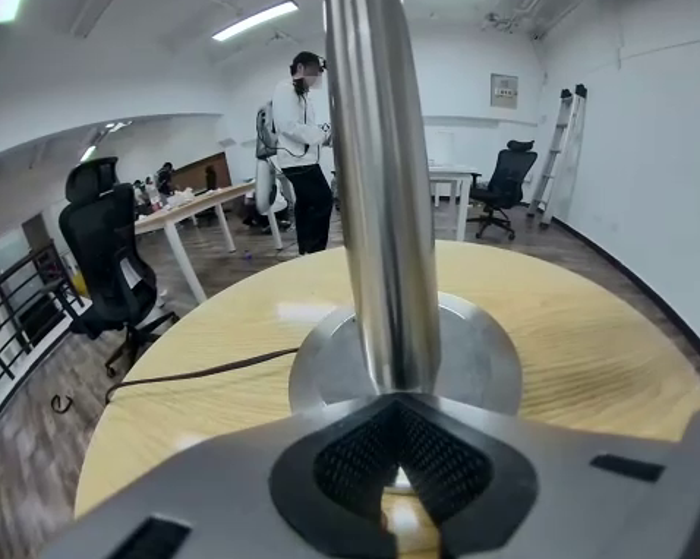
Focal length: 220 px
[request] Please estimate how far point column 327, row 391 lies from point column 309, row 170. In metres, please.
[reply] about 1.60m
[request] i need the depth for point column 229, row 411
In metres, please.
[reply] about 0.15m
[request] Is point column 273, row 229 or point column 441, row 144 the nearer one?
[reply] point column 441, row 144
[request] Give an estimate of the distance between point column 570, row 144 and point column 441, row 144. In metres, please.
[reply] about 2.00m
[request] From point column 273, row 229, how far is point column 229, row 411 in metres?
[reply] about 2.39m
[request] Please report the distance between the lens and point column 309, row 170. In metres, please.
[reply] about 1.47m
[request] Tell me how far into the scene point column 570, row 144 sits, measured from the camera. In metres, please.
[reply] about 1.56m
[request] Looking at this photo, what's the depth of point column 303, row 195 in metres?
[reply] about 1.55m
